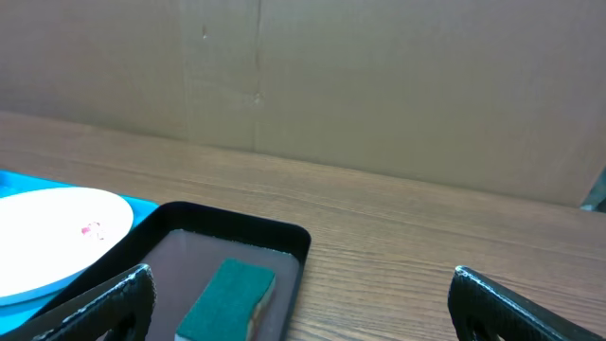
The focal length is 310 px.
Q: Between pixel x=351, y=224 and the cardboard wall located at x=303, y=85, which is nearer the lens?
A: Pixel x=351, y=224.
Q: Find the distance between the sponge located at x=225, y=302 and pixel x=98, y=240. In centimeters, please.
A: 19.3 cm.
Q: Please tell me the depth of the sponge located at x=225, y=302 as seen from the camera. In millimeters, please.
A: 269 mm.
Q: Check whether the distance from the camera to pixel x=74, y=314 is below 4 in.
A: Yes.
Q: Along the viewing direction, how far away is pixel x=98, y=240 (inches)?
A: 13.9 in.
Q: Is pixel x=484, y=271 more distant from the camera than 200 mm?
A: Yes.
